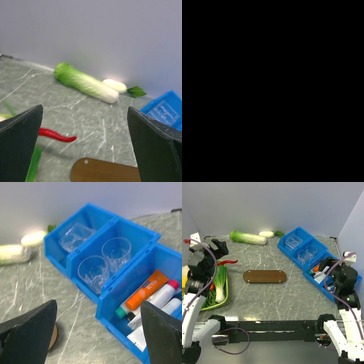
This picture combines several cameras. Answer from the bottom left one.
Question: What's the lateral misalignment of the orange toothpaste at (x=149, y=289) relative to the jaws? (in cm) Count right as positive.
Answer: 12.4

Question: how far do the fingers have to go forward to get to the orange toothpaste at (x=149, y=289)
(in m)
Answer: 0.188

